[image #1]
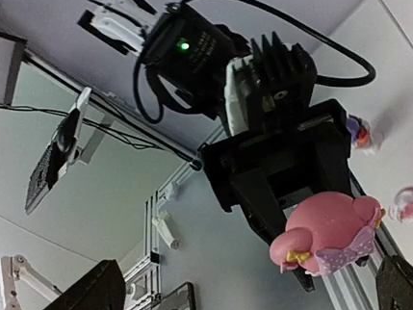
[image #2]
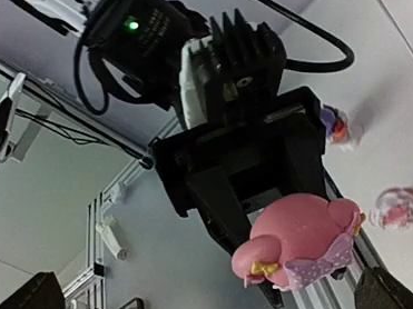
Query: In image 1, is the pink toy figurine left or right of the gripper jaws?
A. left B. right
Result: B.
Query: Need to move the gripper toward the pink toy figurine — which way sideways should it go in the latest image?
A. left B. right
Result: B.
